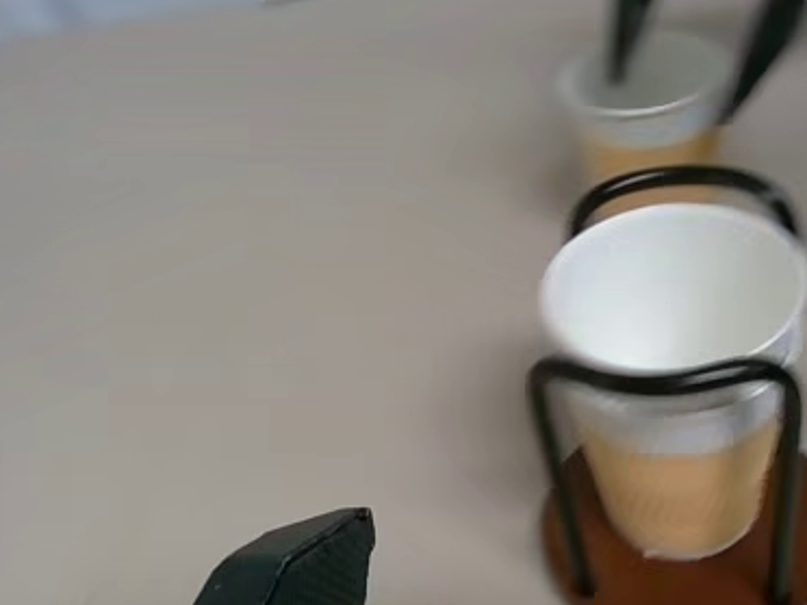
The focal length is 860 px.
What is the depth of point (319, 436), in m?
0.36
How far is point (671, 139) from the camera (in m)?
0.36
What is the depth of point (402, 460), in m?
0.34
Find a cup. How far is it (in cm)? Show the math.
Position in the image: (651, 120)
Edge pixels: (573, 116), (724, 90)
Apparent span = √((724 - 573)² + (116 - 90)²) = 153 px
Actual span ≈ 6.4 cm
Depth = focal length × actual span / apparent span = 860 × 6.4 / 153 = 36.0 cm
